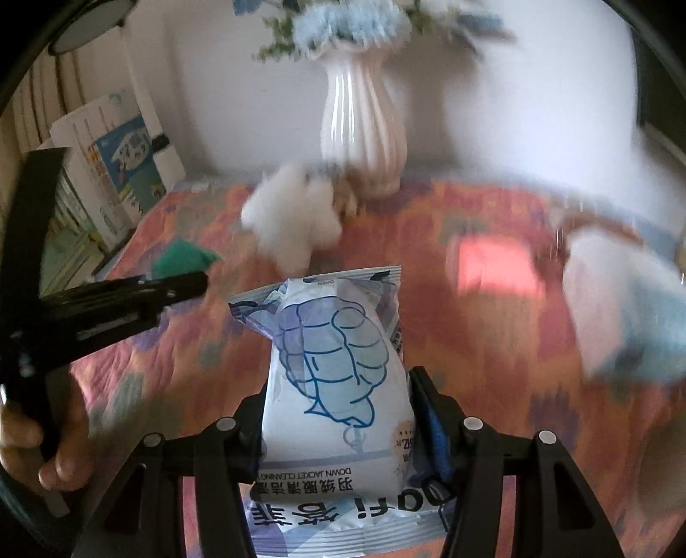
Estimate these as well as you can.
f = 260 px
Depth reading at the spot at pixel (280, 392)? No need to be exact. Tell me briefly.
Maybe 82 mm.
What is the distance between the camera and the spot at pixel (521, 394)? No need to be exact. Tell me briefly.
It's roughly 115 mm from the lens.
What's the range from the camera to the spot at pixel (281, 242)? No need to be exact. Tell me briefly.
I'd say 183 mm.
Need depth of the spot at pixel (143, 388) from the camera. No need to be exact. Tell me briefly.
Its depth is about 146 mm.
How much distance separates the camera from the spot at pixel (485, 195)? No need to be exact. Tell me briefly.
Roughly 244 mm.
depth of the spot at pixel (197, 401)
No need to be exact. Tell me briefly.
That's 139 mm.
Distance of the spot at pixel (250, 119) from the lens? No need to be exact. Tell me briefly.
Somewhere near 326 mm.
